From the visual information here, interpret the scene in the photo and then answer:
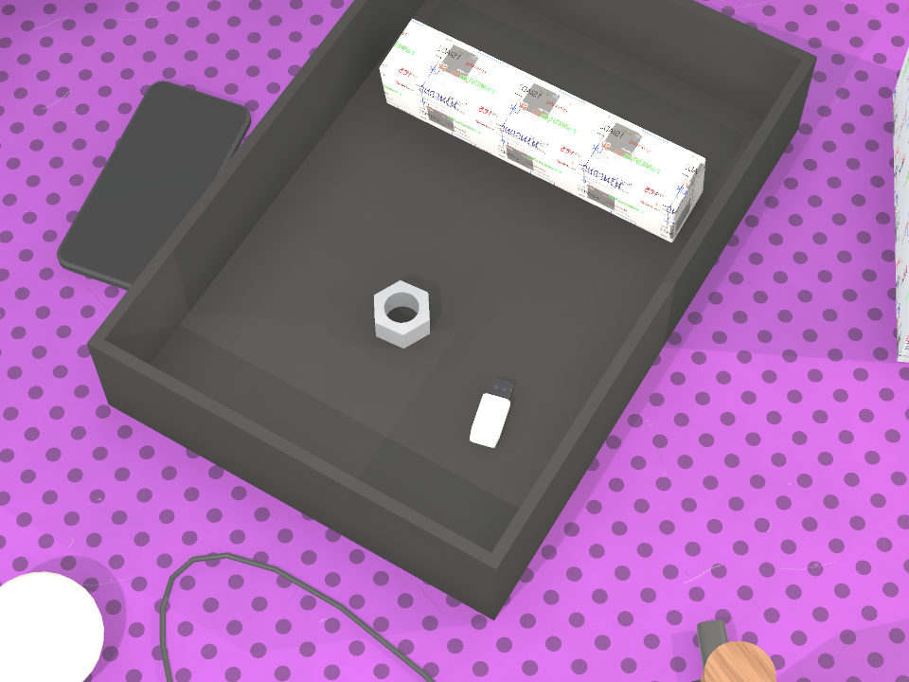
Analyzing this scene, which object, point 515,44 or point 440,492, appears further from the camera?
point 515,44

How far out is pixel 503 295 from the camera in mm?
1161

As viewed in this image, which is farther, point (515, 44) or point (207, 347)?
point (515, 44)

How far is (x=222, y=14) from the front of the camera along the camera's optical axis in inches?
49.83

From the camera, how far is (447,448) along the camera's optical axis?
111.2 centimetres

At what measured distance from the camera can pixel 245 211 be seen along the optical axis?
3.809ft

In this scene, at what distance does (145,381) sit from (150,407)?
0.117 ft

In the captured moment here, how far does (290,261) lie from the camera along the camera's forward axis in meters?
1.17

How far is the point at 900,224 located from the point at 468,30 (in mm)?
303

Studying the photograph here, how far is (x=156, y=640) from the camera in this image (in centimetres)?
106.1

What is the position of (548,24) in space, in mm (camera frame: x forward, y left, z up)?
(1257, -61, 205)

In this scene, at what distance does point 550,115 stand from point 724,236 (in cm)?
12.7

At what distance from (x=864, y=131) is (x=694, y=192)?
133 millimetres

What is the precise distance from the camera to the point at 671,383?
3.724 ft

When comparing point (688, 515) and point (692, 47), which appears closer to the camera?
point (688, 515)

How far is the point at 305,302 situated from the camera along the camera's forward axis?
1159 millimetres

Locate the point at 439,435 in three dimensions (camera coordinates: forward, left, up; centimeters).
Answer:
(111.6, 0.8, -5.4)

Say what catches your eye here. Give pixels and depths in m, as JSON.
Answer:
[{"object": "phone", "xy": [151, 181], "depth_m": 1.194}, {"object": "box", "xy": [543, 130], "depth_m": 1.163}]
